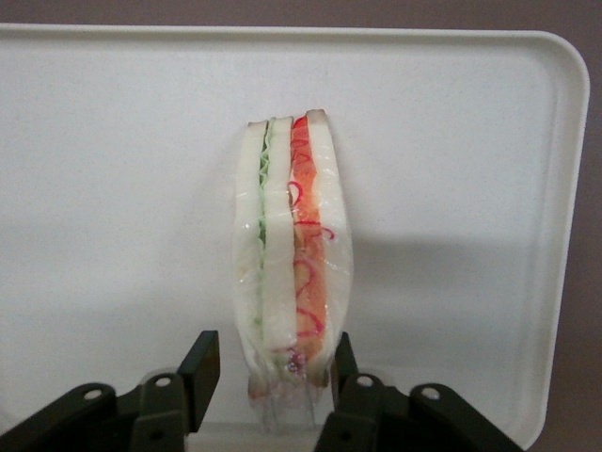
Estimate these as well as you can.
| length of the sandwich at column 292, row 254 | 20.0 cm |
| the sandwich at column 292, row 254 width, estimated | 4.8 cm |
